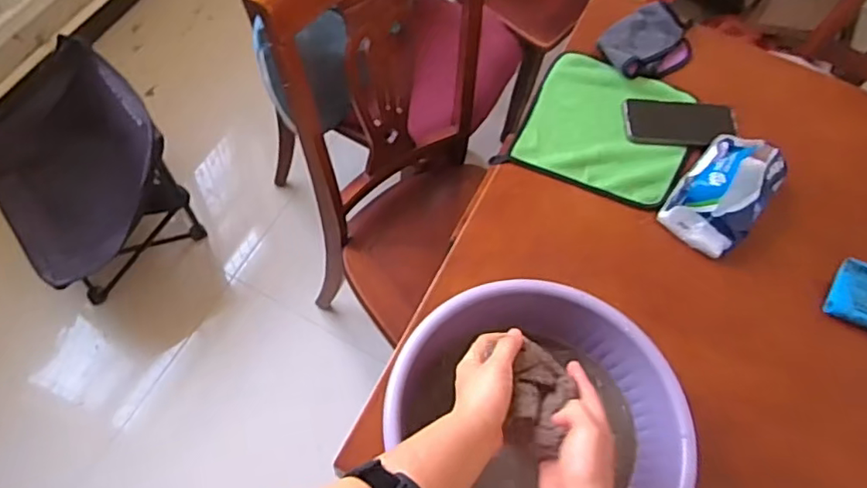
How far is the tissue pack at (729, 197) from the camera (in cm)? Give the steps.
Edge pixels: (760, 140), (688, 246)
Physical span ~ 16.9 cm
Span in pixels = sqrt((760 - 688)**2 + (246 - 140)**2) = 128 px
Focal length ~ 580 px
Distance from the camera = focal length * physical span / span in pixels = 580 * 16.9 / 128 = 76.6 cm
